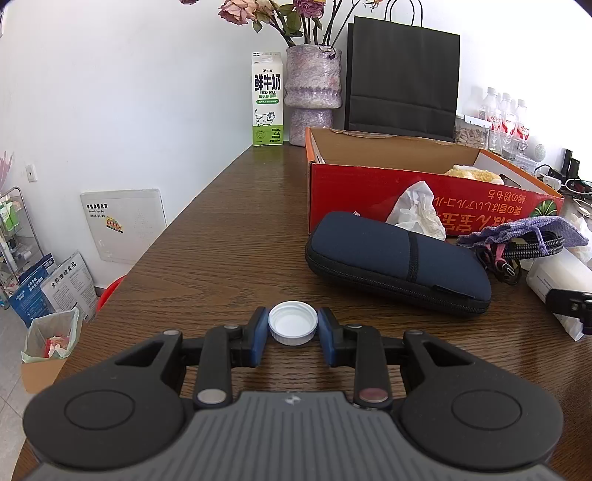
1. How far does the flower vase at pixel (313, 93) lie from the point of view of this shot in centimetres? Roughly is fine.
The depth is 53 centimetres.
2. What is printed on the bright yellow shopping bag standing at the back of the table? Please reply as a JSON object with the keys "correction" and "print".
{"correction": "The shopping bag is black, not bright yellow.", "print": "No print is visible on the side facing the camera."}
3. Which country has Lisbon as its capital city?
Lisbon is the capital city of Portugal.
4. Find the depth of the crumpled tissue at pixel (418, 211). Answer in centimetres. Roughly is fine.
The depth is 23 centimetres.
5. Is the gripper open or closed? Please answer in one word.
Closed
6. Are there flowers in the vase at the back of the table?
Yes, there are flowers in the vase.
